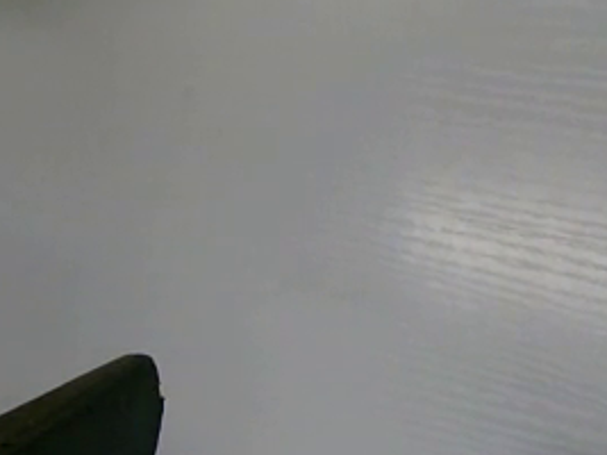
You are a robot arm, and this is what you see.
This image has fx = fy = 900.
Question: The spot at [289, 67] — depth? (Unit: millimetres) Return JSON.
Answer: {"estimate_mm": 323}

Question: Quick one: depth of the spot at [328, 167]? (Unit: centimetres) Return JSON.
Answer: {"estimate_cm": 30.6}

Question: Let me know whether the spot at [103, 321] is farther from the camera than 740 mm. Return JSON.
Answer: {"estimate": false}

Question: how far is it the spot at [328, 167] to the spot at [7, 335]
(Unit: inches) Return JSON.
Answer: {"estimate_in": 6.7}

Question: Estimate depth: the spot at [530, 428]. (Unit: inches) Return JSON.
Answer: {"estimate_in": 9.7}

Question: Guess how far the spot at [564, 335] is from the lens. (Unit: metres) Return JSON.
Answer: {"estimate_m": 0.246}

